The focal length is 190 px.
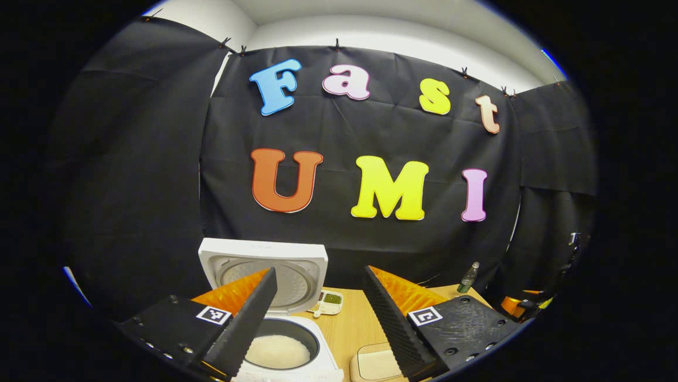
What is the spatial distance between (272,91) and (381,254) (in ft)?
3.32

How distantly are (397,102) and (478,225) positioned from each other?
2.579 feet

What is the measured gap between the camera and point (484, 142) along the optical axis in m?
0.71

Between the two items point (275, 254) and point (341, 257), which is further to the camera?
point (341, 257)

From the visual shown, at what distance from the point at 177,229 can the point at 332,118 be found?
90.1cm

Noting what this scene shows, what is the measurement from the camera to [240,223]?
30.36 inches

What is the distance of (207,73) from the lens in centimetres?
57.2

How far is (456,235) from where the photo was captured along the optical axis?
767mm

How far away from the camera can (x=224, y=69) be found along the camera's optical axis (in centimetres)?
67.6

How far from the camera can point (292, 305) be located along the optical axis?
1.163 feet

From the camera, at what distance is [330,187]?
79.8cm

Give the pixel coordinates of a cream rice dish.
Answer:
[375, 365]

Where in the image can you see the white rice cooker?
(282, 375)

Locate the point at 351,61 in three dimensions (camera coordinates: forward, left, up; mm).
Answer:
(745, -80, 752)

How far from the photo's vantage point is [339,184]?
0.80m

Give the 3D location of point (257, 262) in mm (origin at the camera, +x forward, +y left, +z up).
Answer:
(278, 138, -141)

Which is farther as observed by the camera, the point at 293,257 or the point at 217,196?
the point at 217,196

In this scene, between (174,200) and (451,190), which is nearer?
(174,200)

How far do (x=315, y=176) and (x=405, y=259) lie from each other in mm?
610
